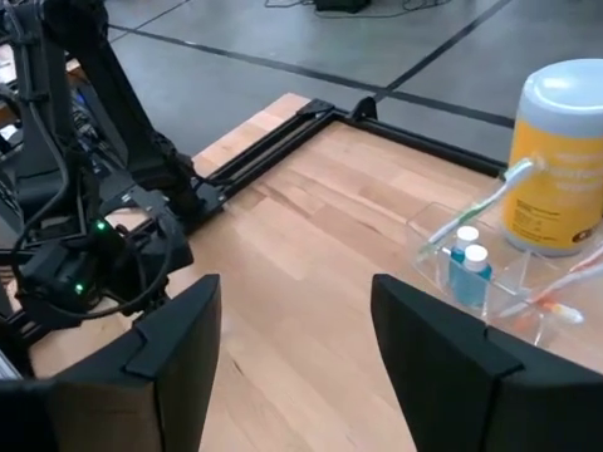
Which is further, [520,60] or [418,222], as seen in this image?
[520,60]

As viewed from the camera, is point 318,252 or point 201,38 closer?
point 318,252

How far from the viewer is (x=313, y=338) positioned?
53.4 cm

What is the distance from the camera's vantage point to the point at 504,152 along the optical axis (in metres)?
1.97

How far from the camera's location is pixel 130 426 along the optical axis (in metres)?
0.05

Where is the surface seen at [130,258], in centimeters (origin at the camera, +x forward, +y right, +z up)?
(45.8, -20.0, -3.7)

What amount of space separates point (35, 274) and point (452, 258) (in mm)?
444

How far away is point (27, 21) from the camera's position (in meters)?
0.40

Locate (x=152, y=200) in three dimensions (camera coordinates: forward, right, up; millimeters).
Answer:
(776, -292, 50)

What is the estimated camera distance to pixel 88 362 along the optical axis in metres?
0.06

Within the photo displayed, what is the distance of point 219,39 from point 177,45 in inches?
18.67

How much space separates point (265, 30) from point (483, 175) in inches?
135.71

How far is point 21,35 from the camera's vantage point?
1.304 ft

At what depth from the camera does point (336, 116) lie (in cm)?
86.1

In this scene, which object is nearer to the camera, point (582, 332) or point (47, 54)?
point (47, 54)

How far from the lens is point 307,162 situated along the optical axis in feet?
2.60

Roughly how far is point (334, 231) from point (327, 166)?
0.17 m
